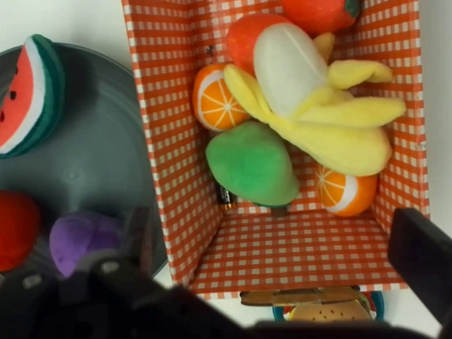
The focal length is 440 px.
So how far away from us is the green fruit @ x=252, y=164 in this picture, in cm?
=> 33.3
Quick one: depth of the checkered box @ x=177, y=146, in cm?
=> 35.0
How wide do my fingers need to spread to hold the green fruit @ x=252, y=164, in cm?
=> 5.8
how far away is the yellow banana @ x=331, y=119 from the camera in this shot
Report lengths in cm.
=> 28.3
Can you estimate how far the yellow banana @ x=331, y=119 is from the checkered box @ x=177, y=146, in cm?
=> 12.0
